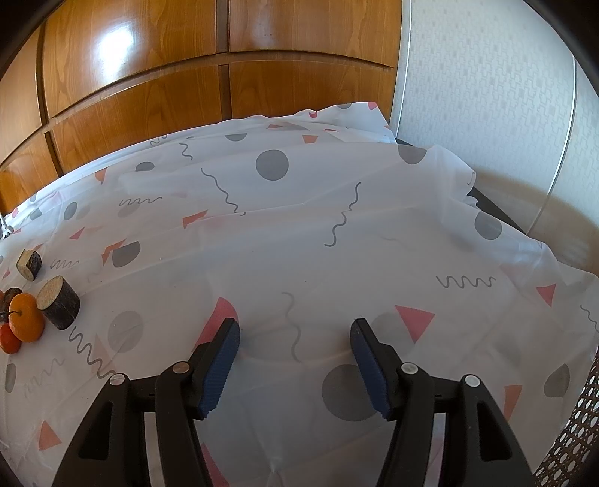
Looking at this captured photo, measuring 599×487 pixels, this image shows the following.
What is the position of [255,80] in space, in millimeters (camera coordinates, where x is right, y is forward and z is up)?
(-70, 321, 328)

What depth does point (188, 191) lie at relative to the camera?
0.729 feet

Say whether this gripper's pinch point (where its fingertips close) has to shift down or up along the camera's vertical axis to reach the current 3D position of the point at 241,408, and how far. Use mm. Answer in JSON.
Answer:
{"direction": "down", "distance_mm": 32}

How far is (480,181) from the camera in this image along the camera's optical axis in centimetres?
30.6

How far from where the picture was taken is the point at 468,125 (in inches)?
11.06

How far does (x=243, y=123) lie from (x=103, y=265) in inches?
13.11

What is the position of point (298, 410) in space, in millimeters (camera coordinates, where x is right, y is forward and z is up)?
(2, 91, -69)

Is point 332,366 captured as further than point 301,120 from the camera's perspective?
No

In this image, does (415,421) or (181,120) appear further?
(181,120)

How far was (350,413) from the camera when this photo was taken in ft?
0.291

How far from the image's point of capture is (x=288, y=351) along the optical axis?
112 mm

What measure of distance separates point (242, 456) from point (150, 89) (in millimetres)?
485

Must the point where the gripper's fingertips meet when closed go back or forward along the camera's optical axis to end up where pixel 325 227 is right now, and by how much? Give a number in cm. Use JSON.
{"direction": "forward", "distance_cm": 4.9}

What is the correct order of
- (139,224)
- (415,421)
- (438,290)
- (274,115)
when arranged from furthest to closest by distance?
(274,115), (139,224), (438,290), (415,421)

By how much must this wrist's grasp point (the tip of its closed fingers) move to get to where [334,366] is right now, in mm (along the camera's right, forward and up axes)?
(19, -23, -16)

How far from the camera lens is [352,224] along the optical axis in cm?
18.1

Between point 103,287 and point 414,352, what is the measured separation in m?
0.219

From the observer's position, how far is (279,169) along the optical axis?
201 millimetres

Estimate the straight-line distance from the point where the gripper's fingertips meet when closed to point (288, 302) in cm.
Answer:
1.3

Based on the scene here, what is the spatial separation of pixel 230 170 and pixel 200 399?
200 mm

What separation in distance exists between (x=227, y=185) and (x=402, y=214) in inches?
6.70

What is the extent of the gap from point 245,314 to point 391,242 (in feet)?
0.400

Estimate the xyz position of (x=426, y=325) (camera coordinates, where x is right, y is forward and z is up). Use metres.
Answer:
(0.081, 0.120, -0.040)

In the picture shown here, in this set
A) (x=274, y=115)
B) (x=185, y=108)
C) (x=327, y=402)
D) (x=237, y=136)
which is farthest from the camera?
(x=274, y=115)

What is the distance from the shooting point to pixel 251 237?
0.562 ft

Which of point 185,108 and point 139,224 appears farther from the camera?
point 185,108

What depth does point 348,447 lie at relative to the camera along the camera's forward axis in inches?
3.00
